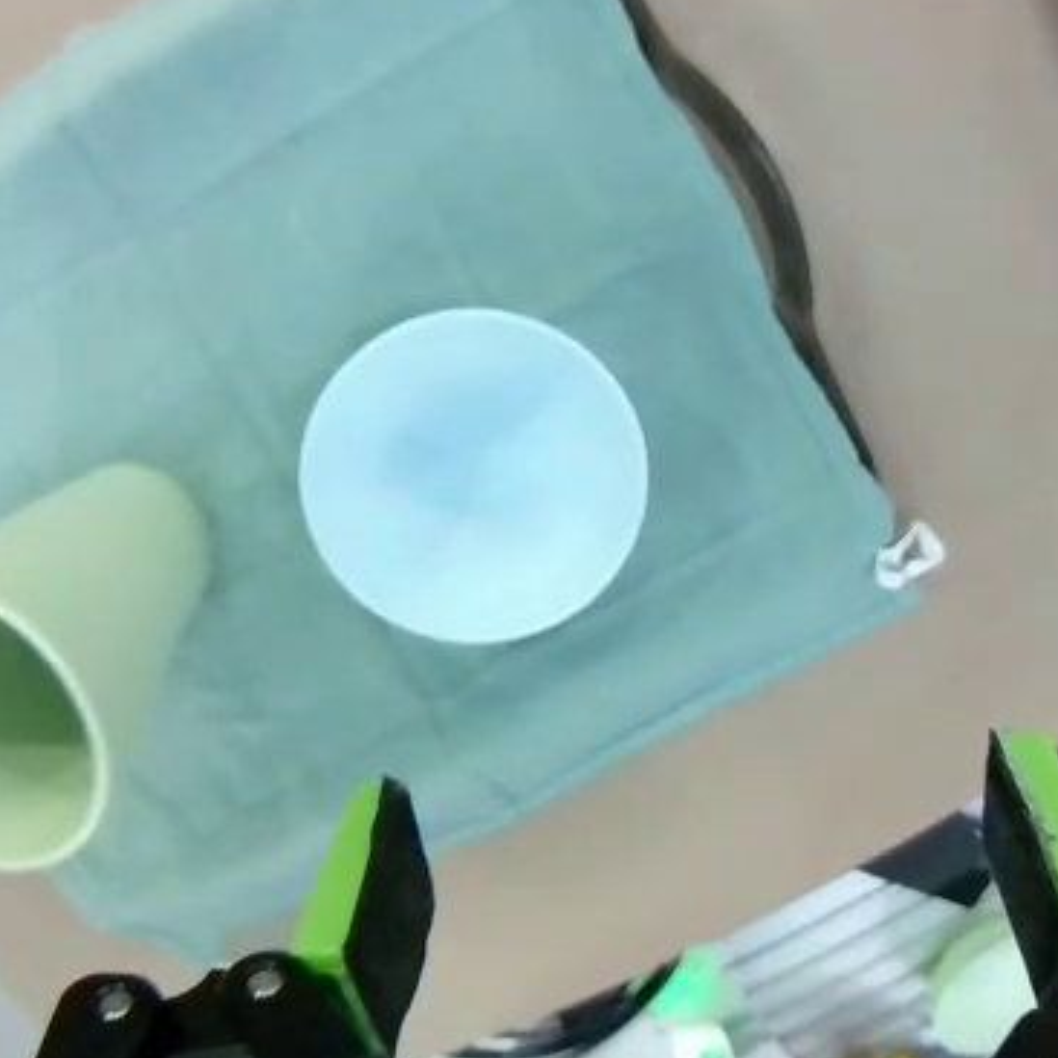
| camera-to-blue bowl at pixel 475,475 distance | 0.340 m |
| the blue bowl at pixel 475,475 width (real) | 0.115 m |
